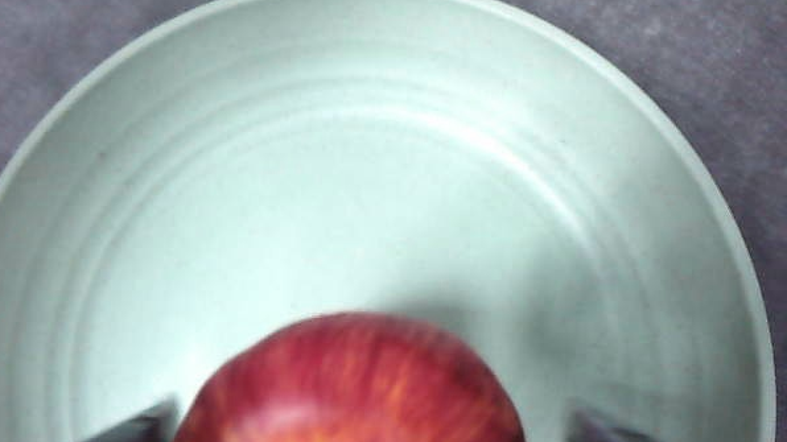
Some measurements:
- the plate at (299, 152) alignment move from the gripper axis: 21 millimetres to the left / 50 millimetres up
